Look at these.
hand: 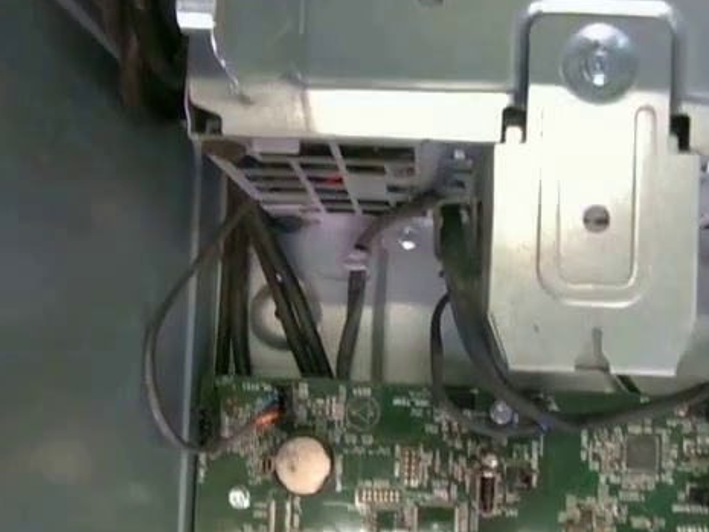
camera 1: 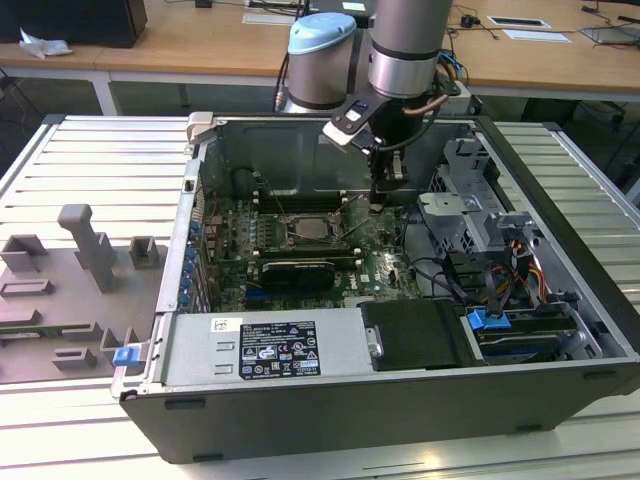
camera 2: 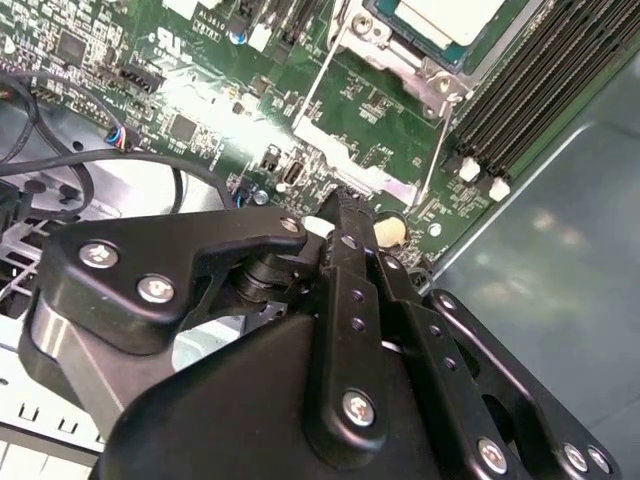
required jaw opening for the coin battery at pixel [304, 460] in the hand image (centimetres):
2.1
